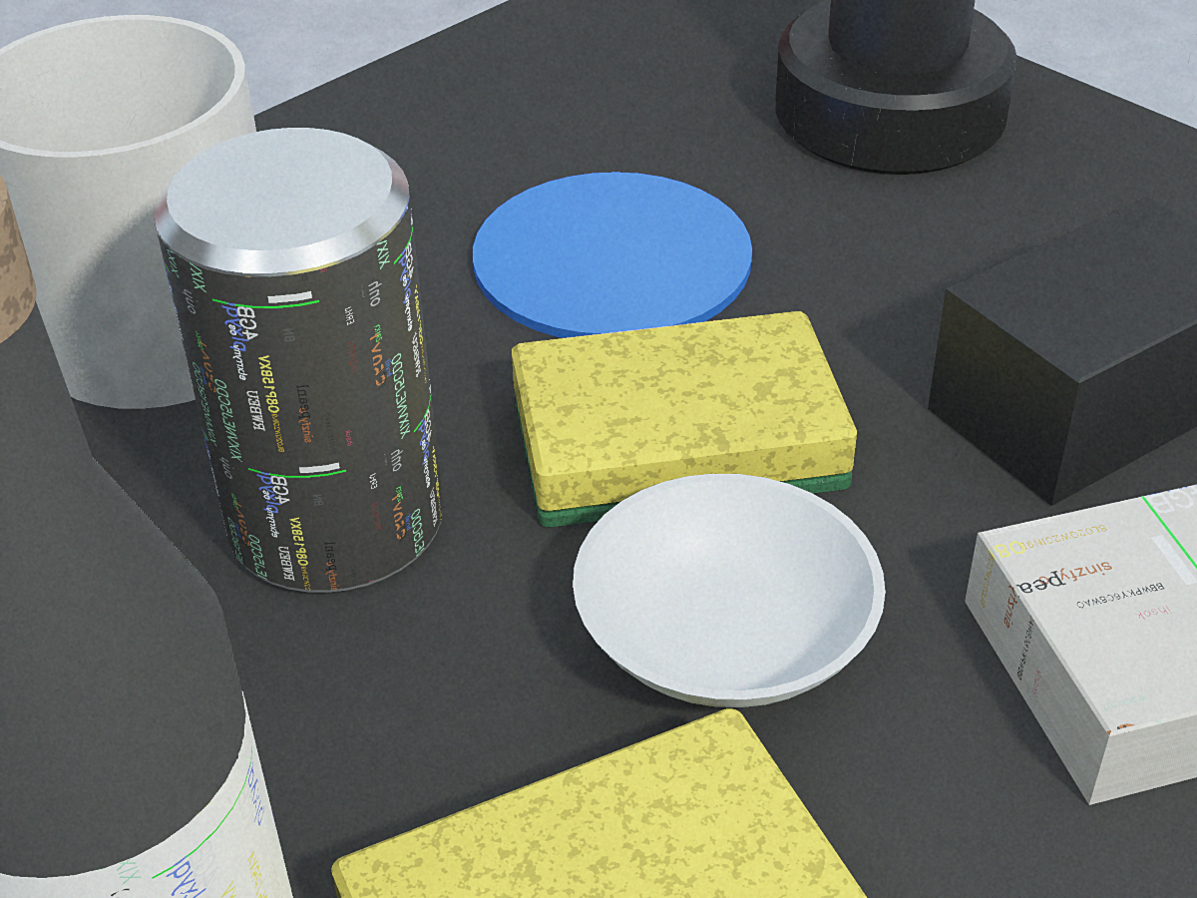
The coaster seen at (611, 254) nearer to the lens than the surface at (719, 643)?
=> No
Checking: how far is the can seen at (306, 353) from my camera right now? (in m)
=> 0.431
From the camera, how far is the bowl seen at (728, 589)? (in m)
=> 0.487
